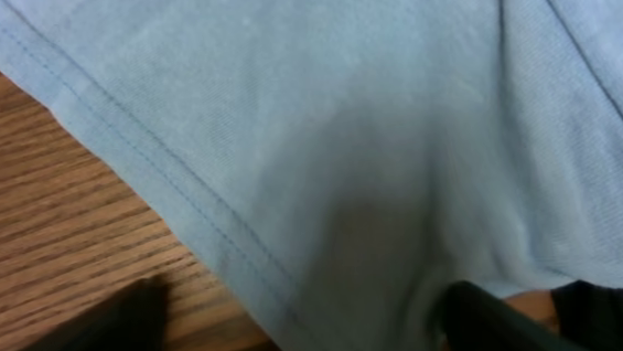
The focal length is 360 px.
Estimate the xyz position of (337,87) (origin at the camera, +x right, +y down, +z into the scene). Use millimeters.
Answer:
(8, -25, 103)

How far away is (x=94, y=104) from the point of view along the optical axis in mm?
103

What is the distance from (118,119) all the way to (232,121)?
3.4cm

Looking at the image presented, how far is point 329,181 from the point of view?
10.1cm

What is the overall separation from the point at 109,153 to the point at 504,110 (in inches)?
4.42

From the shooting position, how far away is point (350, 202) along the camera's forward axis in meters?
0.100

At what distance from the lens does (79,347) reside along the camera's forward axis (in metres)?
0.061

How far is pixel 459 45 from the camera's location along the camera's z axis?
0.330 ft

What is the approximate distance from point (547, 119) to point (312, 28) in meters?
0.069

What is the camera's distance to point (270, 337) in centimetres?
9.7

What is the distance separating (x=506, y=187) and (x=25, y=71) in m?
0.144

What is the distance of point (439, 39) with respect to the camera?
0.331ft

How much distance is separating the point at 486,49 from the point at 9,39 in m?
0.141

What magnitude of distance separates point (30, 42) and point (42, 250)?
2.46 inches

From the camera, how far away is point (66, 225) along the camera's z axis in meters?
0.100

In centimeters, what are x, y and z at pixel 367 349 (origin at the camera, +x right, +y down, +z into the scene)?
(1.5, 4.6, 9.7)

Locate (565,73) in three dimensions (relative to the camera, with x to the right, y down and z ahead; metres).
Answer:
(0.067, -0.027, 0.095)

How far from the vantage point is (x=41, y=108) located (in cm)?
10.4
